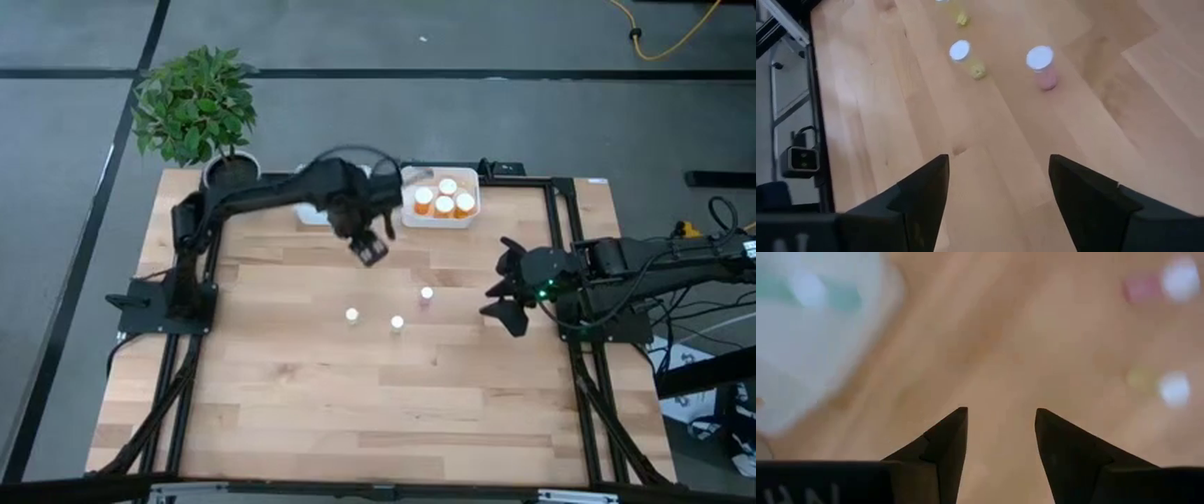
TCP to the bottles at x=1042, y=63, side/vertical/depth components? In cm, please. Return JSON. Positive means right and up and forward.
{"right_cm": 5.3, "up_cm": 3.5, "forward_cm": 13.5}

